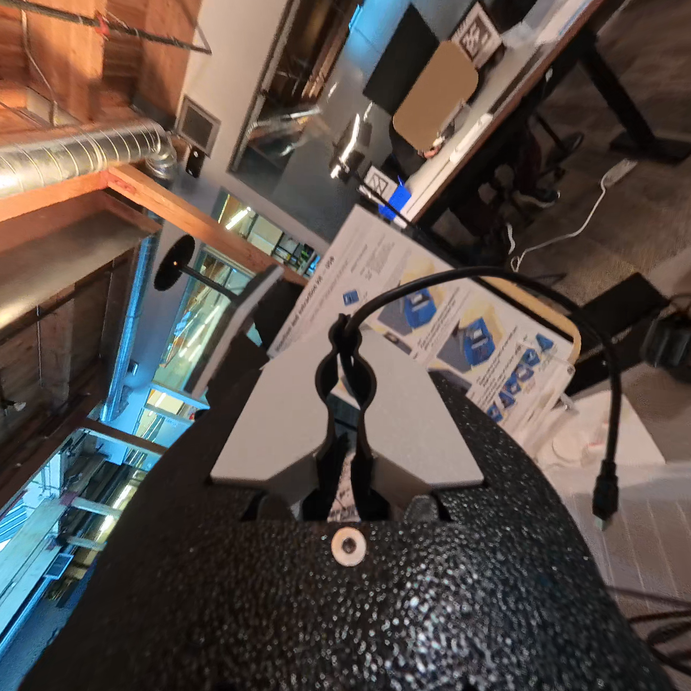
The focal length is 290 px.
the surface at (467, 474)/the surface at (3, 280) farther from lens ... surface at (3, 280)
farther target (the surface at (507, 120), the surface at (66, 600)) ... surface at (66, 600)
the surface at (149, 484) camera range (metres) ... 0.06
depth at the surface at (9, 369) (metres) ... 3.52
